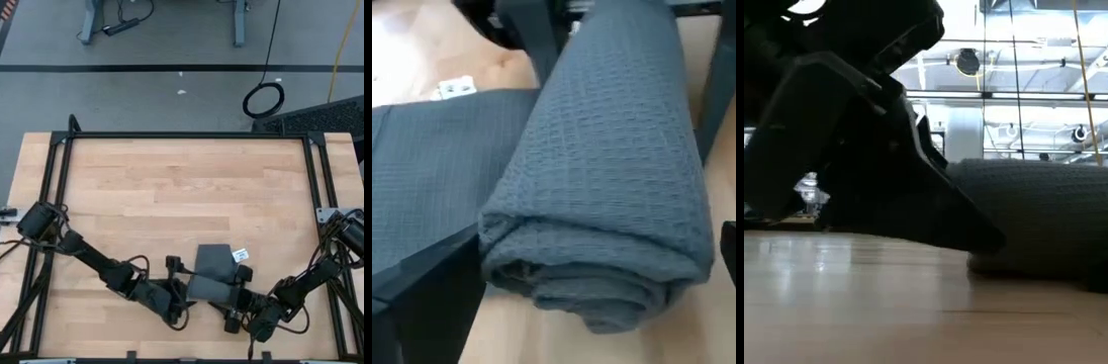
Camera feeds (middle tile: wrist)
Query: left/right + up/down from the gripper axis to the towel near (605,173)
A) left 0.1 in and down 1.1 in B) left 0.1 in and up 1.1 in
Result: B
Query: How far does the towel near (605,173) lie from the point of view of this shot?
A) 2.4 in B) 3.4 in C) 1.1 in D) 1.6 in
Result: B
